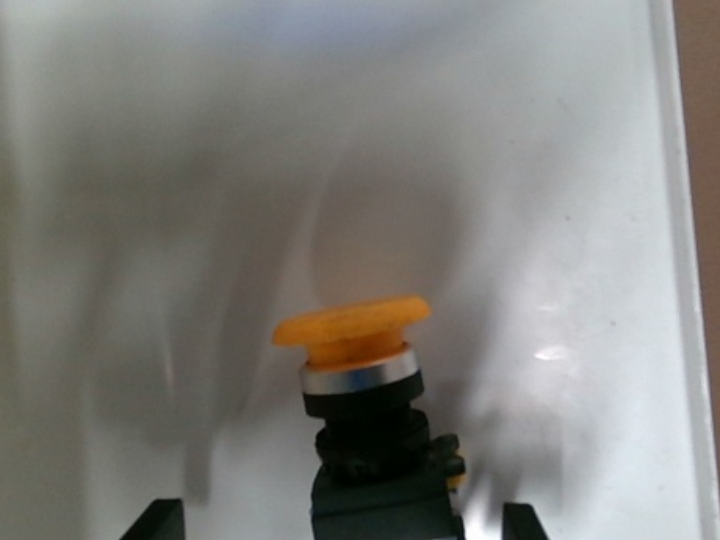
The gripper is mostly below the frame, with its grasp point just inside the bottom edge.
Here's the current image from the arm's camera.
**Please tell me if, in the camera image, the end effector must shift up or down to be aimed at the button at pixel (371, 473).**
up

